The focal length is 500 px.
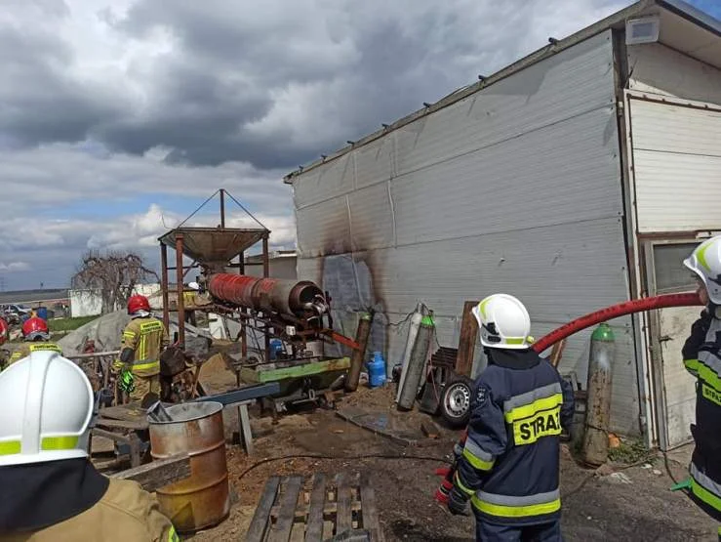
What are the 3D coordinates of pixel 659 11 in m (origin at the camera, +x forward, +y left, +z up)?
(5.39, -3.20, 2.78)

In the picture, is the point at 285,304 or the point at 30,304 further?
the point at 30,304

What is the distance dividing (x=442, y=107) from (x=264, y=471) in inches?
248

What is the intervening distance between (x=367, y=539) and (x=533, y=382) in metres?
1.44

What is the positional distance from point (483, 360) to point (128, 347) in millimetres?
5145

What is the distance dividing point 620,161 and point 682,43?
1.83m

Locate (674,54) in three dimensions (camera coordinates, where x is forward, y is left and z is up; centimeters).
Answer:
(638, -398, 274)

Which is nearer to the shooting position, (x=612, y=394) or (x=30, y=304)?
(x=612, y=394)

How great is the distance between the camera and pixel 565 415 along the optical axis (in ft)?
9.43

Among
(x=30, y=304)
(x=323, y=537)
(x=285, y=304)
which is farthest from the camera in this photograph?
(x=30, y=304)

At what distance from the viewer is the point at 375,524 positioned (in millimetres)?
3420

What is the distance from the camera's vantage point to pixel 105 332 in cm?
1570

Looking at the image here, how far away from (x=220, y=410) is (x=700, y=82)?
23.6ft

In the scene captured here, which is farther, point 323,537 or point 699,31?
point 699,31

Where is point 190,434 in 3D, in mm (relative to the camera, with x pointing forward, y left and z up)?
(4434, 1494, -1434)

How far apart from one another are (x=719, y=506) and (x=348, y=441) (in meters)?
5.01

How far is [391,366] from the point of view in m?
10.2

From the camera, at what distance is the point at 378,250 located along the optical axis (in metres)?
10.5

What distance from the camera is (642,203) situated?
19.2ft

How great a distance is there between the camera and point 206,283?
12.0m

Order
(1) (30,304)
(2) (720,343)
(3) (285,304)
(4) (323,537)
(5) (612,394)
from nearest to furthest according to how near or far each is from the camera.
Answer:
(2) (720,343), (4) (323,537), (5) (612,394), (3) (285,304), (1) (30,304)

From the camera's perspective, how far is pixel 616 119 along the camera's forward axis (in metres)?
5.85

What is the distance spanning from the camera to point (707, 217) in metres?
6.51
